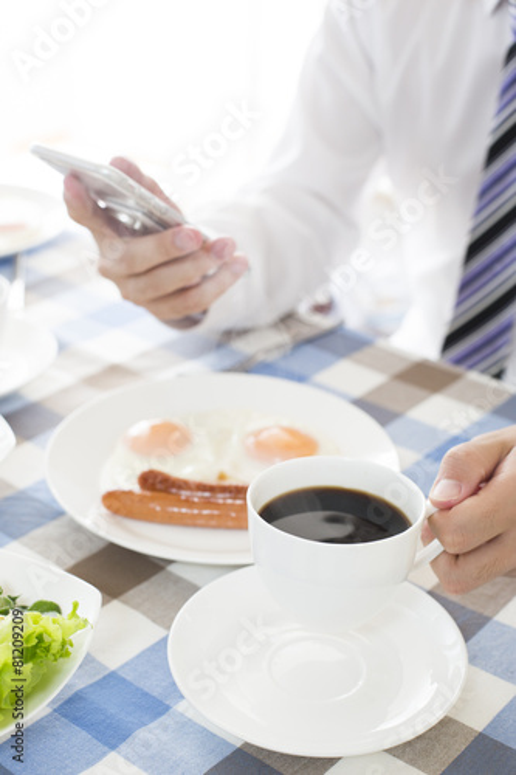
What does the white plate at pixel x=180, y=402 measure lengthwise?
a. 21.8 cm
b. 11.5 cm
a
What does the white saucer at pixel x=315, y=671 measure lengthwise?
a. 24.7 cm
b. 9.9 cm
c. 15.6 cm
c
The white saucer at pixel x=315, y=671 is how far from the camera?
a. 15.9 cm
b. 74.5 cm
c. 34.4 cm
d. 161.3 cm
b
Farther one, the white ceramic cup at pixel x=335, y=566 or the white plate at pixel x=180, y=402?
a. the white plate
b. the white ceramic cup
a
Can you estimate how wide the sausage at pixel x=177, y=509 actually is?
1.8 cm.
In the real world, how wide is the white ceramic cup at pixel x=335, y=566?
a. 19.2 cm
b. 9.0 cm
b
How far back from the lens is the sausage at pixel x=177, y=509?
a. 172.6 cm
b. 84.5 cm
b
